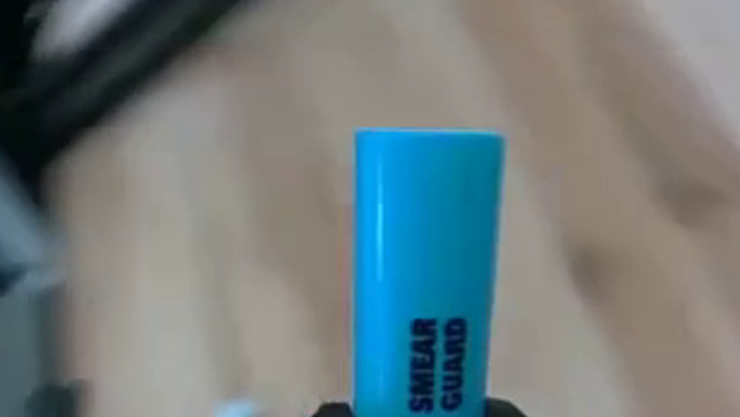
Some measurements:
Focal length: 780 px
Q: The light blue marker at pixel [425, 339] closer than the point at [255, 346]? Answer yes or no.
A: yes
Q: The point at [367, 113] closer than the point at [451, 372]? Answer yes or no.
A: no
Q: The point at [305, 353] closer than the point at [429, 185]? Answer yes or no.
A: no
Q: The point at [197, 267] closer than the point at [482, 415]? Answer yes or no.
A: no
